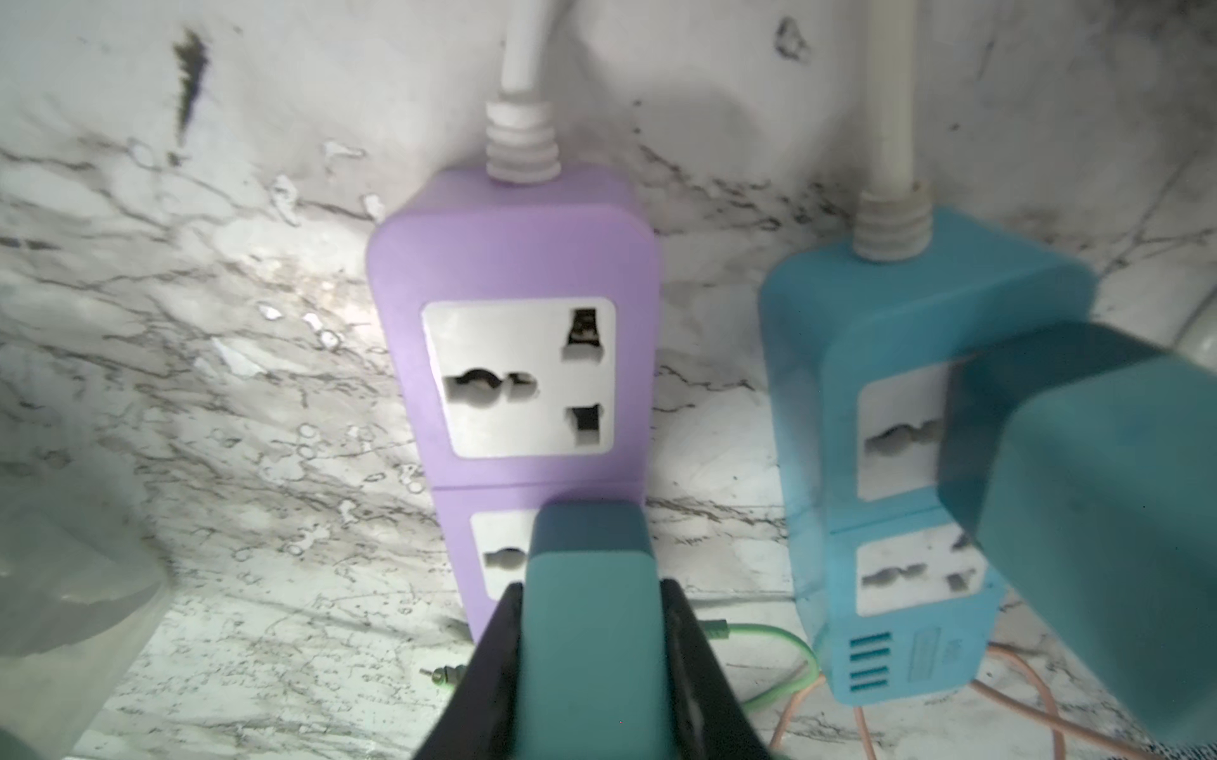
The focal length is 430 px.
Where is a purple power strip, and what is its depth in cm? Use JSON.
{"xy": [483, 241], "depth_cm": 6.7}
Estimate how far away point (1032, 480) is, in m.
0.066
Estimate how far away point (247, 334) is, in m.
0.100
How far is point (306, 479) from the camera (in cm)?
12.5
